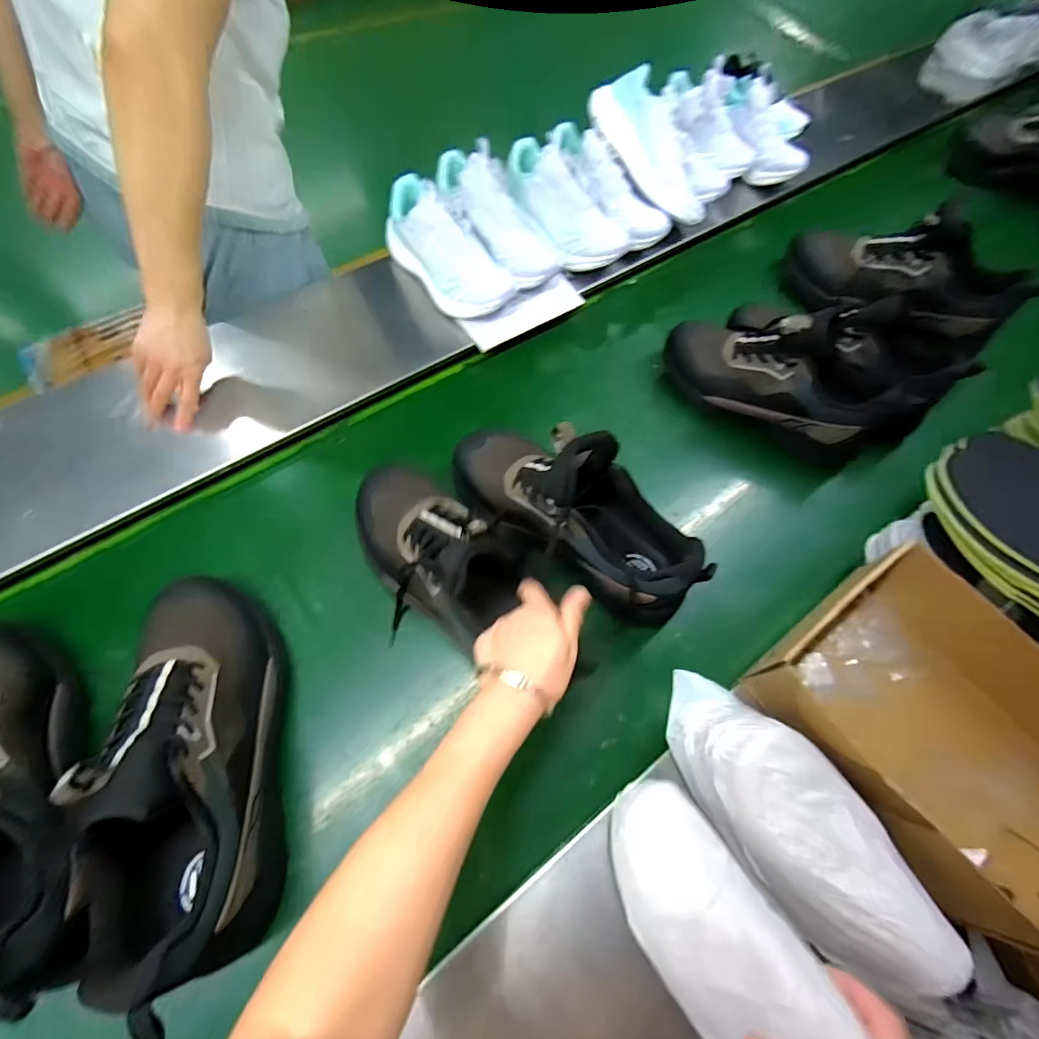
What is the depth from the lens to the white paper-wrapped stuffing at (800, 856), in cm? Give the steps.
Edge pixels: (674, 672), (943, 999)
Physical size parallel to the image plane ~ 36.2 cm
Size in the image = sqrt((943 - 674)**2 + (999 - 672)**2) = 423 px
Focal length ~ 480 px
Distance from the camera = focal length * physical size / size in the image = 480 * 36.2 / 423 = 41.1 cm
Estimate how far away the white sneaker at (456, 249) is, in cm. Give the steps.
Edge pixels: (391, 187), (496, 312)
Physical size parallel to the image plane ~ 23.8 cm
Size in the image = sqrt((496 - 391)**2 + (312 - 187)**2) = 163 px
Distance from the camera = focal length * physical size / size in the image = 480 * 23.8 / 163 = 70.1 cm
